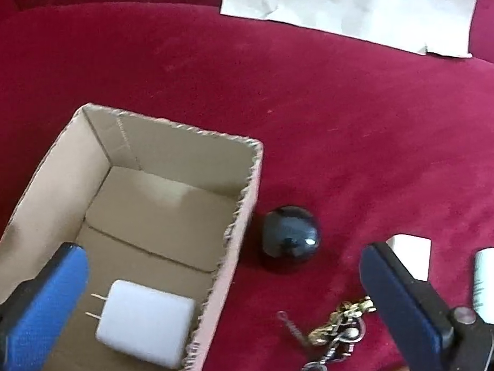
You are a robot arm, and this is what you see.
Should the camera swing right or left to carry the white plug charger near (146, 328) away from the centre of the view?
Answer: right
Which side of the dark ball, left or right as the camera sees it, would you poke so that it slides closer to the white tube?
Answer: left
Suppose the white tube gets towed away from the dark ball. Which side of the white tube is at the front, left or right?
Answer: right
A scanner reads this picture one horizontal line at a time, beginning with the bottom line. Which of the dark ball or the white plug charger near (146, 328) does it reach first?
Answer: the white plug charger
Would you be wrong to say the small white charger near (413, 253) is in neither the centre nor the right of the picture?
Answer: yes
